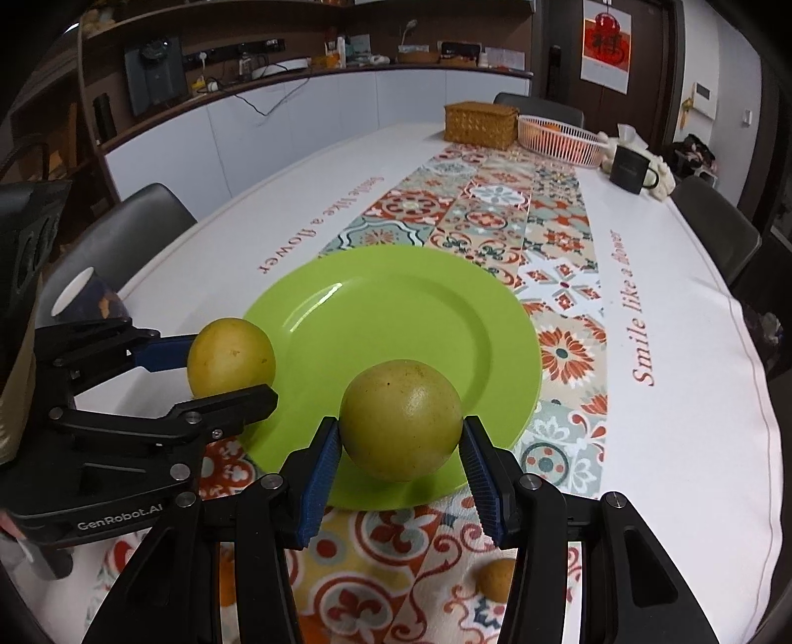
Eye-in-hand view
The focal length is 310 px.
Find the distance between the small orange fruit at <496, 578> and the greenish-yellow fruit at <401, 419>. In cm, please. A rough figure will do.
Roughly 10cm.
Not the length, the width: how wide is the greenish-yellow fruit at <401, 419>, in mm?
About 45mm, judging by the image.
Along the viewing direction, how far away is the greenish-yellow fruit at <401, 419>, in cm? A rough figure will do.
10cm.
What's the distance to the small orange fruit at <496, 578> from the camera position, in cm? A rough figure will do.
11cm, roughly.
